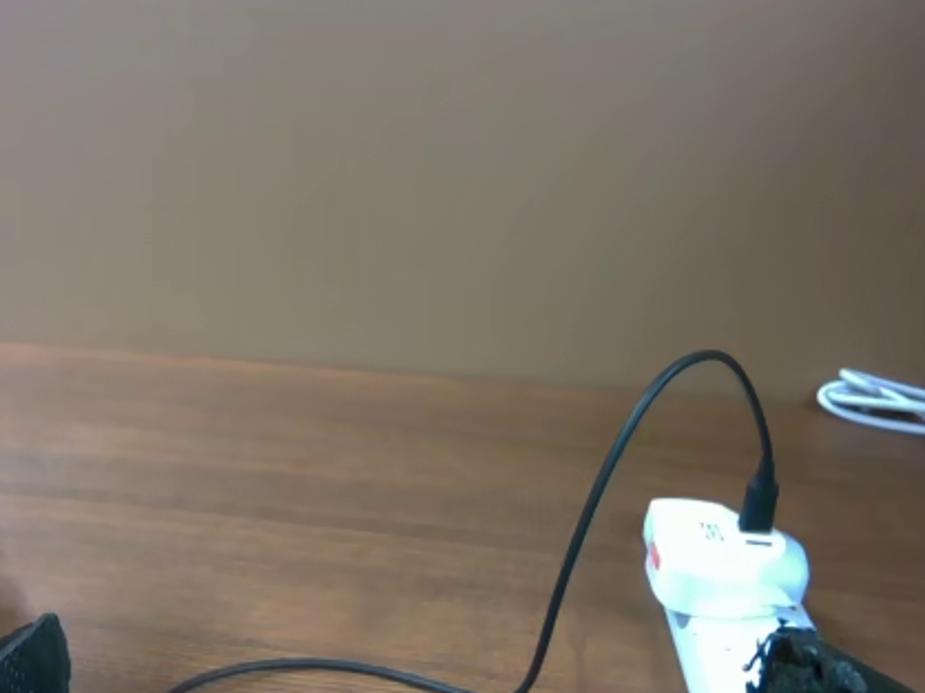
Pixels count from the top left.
**Do I correct left or right to get aligned with the socket at <722, 563>? Tell me briefly.**
Right, as far as I can tell.

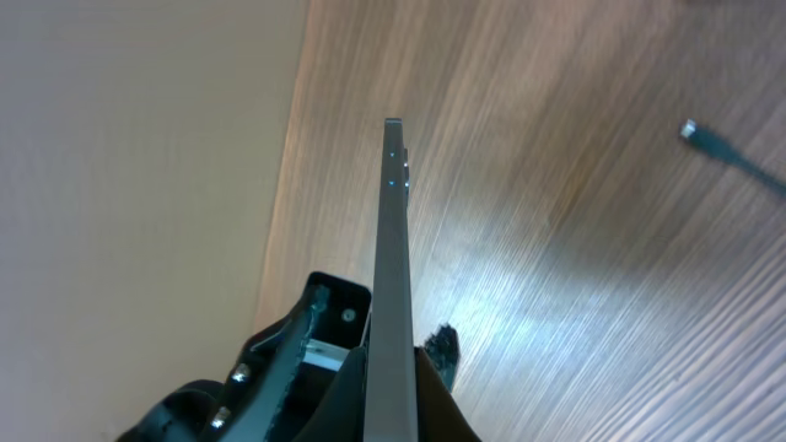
**Do I correct left or right to get aligned with the charger at <721, 149>? Tell me briefly.**
Right, as far as I can tell.

